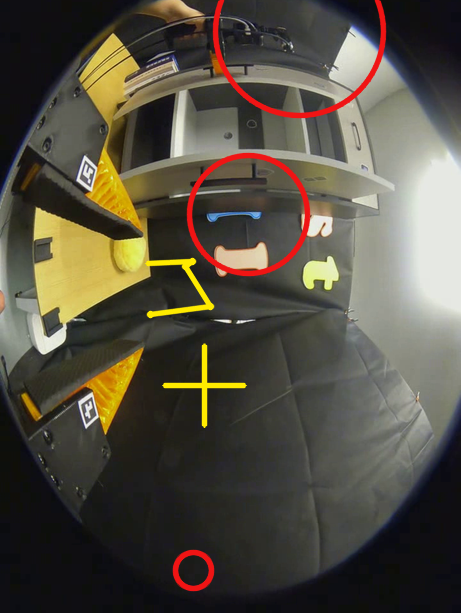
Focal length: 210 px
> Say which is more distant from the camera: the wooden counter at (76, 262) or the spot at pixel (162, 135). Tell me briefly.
That's the spot at pixel (162, 135).
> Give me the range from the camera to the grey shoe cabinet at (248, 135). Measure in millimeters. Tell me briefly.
635 mm, roughly.
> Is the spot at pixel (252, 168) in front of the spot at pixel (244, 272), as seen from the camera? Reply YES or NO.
YES
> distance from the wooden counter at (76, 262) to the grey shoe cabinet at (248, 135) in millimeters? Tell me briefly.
They're about 871 mm apart.
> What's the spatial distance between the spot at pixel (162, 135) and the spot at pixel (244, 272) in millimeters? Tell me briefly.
~822 mm
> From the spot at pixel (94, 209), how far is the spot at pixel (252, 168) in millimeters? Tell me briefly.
Somewhere around 319 mm.
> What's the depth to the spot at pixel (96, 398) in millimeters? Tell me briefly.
I'd say 78 mm.
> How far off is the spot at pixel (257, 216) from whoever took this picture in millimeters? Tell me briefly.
I'd estimate 942 mm.
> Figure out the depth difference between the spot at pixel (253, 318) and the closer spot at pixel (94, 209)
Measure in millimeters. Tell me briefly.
Roughly 961 mm farther from the camera.
